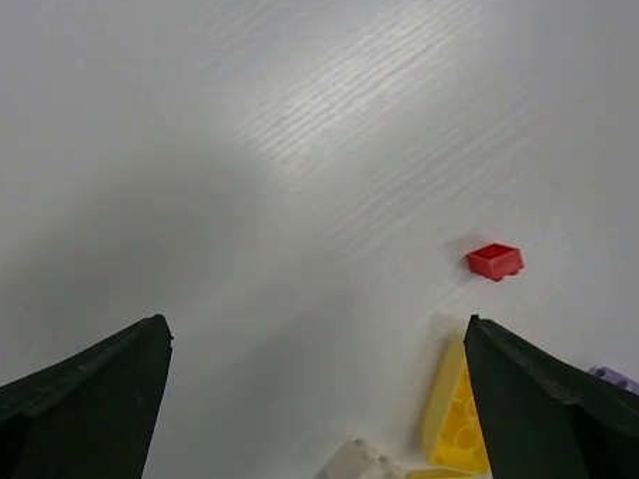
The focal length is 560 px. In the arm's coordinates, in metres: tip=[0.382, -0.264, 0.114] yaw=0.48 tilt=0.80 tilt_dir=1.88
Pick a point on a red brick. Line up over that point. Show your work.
Red brick: at (495, 260)
Going straight down, the gripper lands at: (286, 284)
Gap right in the image ≈ 0.091 m
Gap up in the image ≈ 0.010 m
Image right, in the arm's axes = (cos(yaw), sin(yaw)) = (cos(0.48), sin(0.48)) = (0.887, 0.462)
Image up, in the arm's axes = (-sin(yaw), cos(yaw)) = (-0.462, 0.887)
Move = gap right * image right + gap up * image up = 0.091 * (0.887, 0.462) + 0.010 * (-0.462, 0.887) = (0.076, 0.051) m
Goal = tip + move = (0.382, -0.264) + (0.076, 0.051) = (0.458, -0.213) m
Distance to move = sqrt(0.076^2 + 0.051^2) = 0.092 m
Lined up before the move (within 0.02 m)? 0.092 >= 0.02, so no
